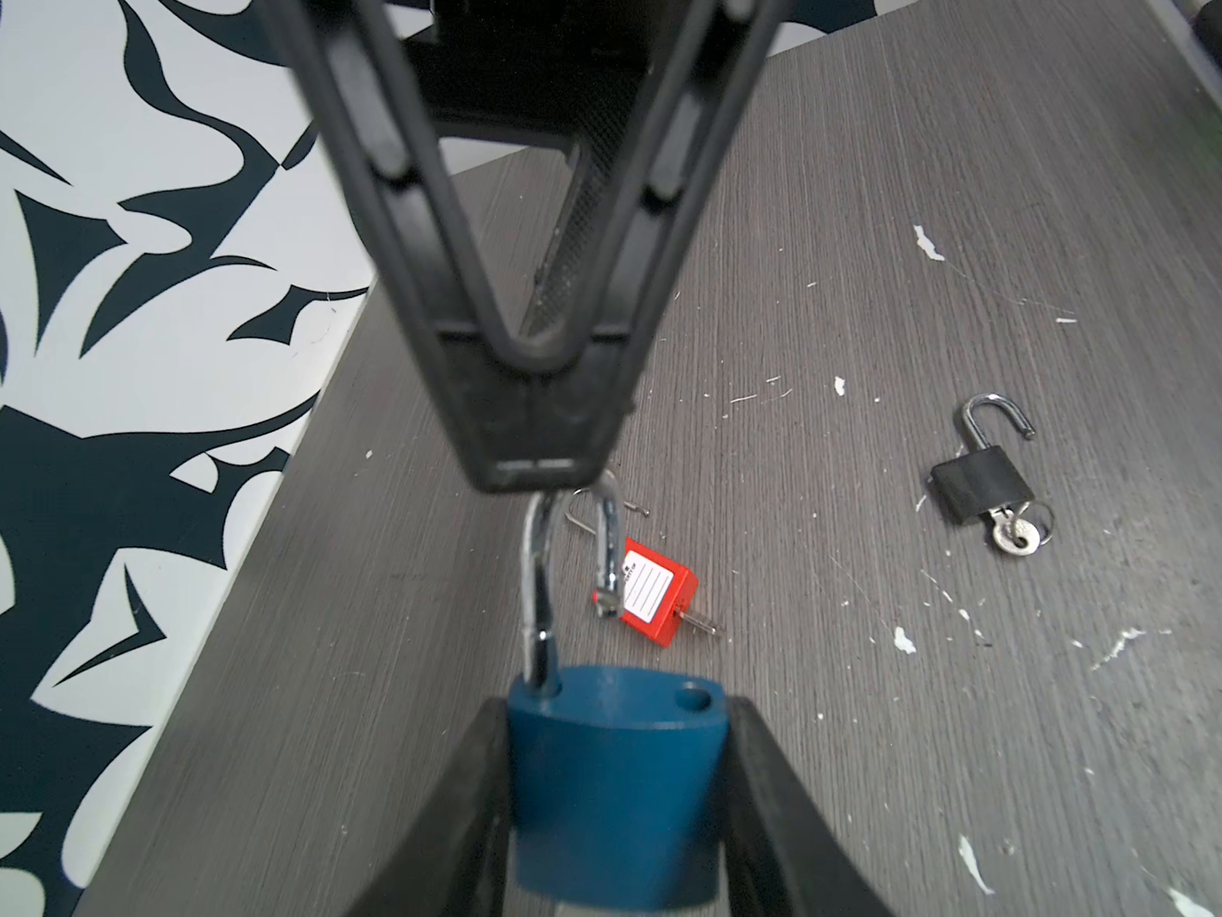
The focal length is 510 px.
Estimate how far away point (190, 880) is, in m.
0.325
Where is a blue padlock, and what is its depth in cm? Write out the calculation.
Position in the image: (617, 737)
Edge pixels: (508, 695), (726, 710)
Apparent size = sqrt((726 - 508)**2 + (710 - 695)**2) = 219 px
Actual size ~ 3.7 cm
Depth = focal length * actual size / apparent size = 510 * 3.7 / 219 = 8.6 cm
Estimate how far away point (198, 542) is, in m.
0.468
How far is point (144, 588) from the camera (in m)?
0.431
